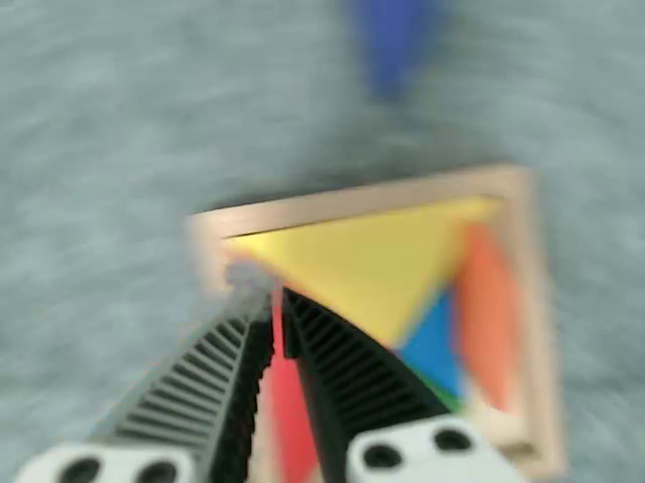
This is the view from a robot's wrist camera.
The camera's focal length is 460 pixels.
How far into the scene is point <67, 139>, counting from the camera in metres?

0.149 m

How much distance lies between point <123, 329> and point <36, 55>, point to point in metres?

0.093 m

Say the depth of point <546, 30>. [metres]

0.142 m

From where this photo was taken, how far away is point <428, 376> in metres?

0.161 m

Tell me the distance between point <546, 30> and point <430, 91>. [metres]

0.038 m

What distance separates point <605, 390> from point <428, 376> in metres?

0.065 m

